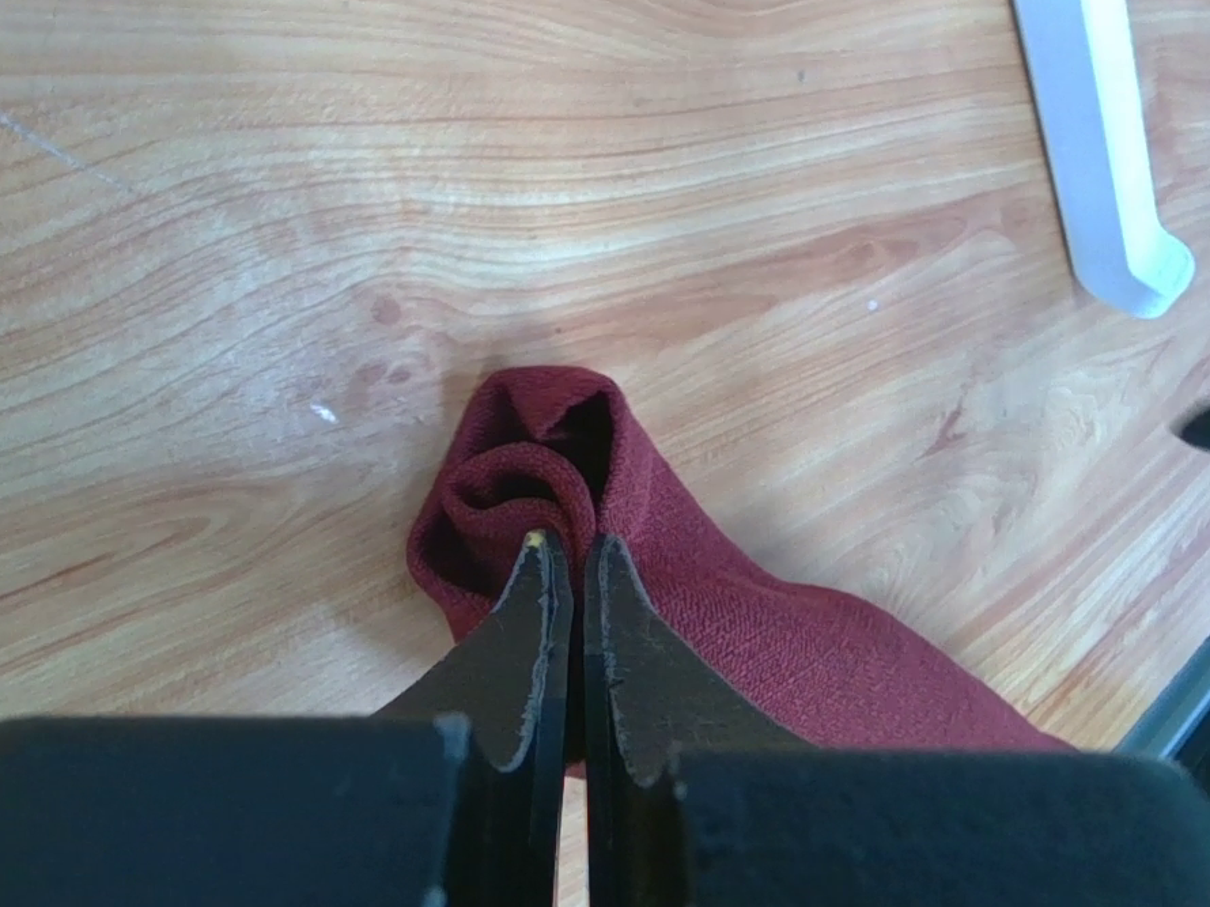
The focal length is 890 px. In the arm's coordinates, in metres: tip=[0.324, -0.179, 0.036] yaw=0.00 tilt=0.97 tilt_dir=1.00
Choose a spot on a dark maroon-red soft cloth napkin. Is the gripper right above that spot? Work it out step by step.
Dark maroon-red soft cloth napkin: at (555, 464)
Where the gripper would land: (487, 532)
Gap right in the picture ≈ -0.001 m
Gap up in the picture ≈ 0.016 m
Picture right, in the arm's axes = (cos(yaw), sin(yaw)) = (cos(0.00), sin(0.00)) = (1.000, 0.000)
Picture up, in the arm's axes = (-sin(yaw), cos(yaw)) = (0.000, 1.000)
Move = gap right × picture right + gap up × picture up = -0.001 × (1.000, 0.000) + 0.016 × (0.000, 1.000) = (-0.001, 0.016) m
Goal = tip + move = (0.324, -0.179) + (-0.001, 0.016) = (0.323, -0.163) m
Distance to move = √((-0.001)² + 0.016²) = 0.016 m
Lined up (within 0.02 m)? 0.016 < 0.02, so yes
